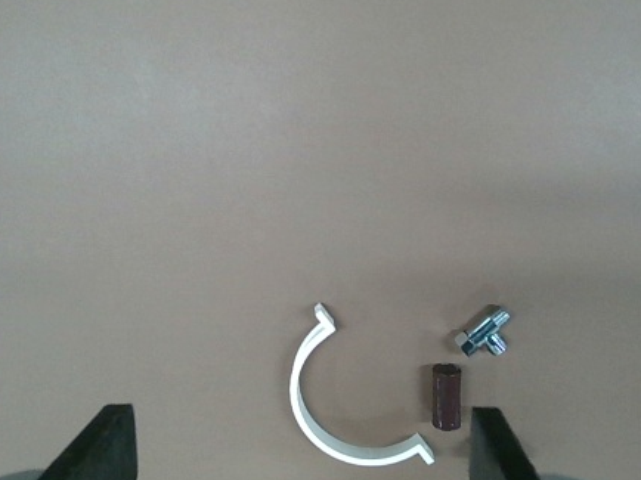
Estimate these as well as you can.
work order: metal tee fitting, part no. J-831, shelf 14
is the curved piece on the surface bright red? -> no, the curved piece is white.
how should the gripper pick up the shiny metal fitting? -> gently, gripping across its body
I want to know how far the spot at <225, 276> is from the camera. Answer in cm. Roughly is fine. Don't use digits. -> fifty-nine centimetres
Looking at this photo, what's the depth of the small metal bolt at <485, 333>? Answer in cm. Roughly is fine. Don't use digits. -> fifty-seven centimetres
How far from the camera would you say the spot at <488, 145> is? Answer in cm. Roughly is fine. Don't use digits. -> fifty-five centimetres
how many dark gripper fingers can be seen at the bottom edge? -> two
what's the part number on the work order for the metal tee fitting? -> J-831
